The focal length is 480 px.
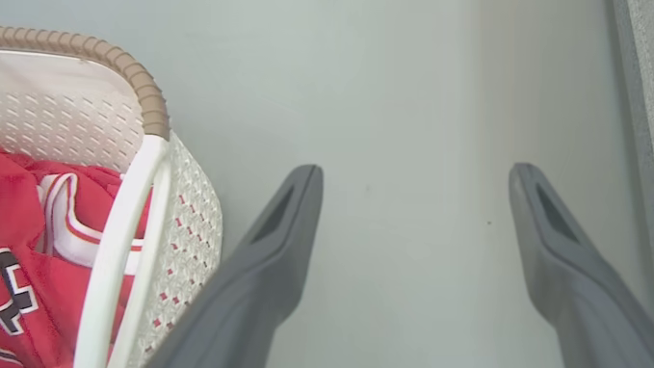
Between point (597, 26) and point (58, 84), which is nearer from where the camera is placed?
point (58, 84)

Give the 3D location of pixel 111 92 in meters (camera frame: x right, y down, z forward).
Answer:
(-0.114, -0.050, 0.279)

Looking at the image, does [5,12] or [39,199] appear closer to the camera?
[39,199]

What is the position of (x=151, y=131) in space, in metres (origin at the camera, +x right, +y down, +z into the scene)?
(-0.078, -0.024, 0.234)

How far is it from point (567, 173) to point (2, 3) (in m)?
0.53

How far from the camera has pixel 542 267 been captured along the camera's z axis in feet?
0.26

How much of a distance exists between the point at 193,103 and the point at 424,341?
0.26 metres

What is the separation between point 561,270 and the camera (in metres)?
0.07

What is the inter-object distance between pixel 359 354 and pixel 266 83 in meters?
0.23

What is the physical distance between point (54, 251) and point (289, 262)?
29.4 cm

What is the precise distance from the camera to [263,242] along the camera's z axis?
0.09 meters

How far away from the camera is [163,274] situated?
0.25 meters

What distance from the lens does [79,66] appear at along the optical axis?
270mm

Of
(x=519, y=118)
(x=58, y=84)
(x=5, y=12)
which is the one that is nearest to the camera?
(x=58, y=84)

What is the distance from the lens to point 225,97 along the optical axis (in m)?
0.41

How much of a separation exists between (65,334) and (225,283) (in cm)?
26.6

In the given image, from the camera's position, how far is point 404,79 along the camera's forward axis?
1.263ft

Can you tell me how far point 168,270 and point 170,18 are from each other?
0.28 m

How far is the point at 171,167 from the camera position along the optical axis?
0.25 metres

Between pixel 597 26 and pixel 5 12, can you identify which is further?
pixel 5 12

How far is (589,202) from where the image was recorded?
0.32 meters

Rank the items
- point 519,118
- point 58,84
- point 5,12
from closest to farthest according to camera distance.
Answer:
point 58,84 → point 519,118 → point 5,12

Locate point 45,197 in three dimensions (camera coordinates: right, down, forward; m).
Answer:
(-0.180, 0.009, 0.345)
